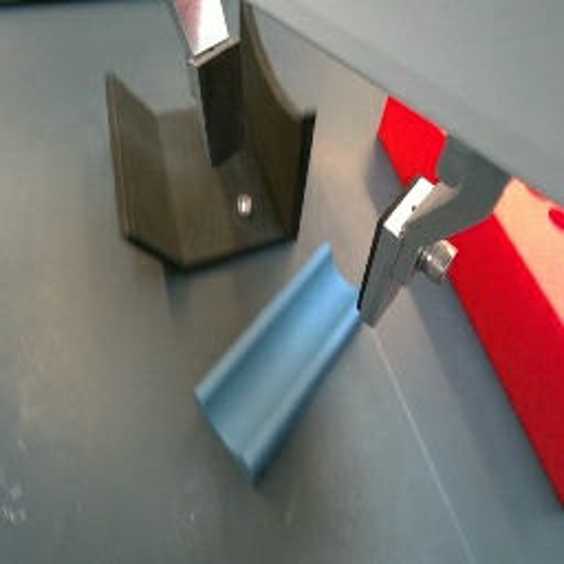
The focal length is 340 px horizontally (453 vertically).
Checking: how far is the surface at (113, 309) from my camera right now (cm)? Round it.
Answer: 20 centimeters
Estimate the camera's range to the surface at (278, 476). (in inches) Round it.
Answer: 7 inches
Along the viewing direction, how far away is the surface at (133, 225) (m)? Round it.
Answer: 0.18 meters
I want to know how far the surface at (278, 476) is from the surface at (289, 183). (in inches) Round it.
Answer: 5 inches
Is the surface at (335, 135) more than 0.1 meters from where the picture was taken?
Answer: Yes
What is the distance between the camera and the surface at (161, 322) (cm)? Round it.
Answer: 20 centimeters
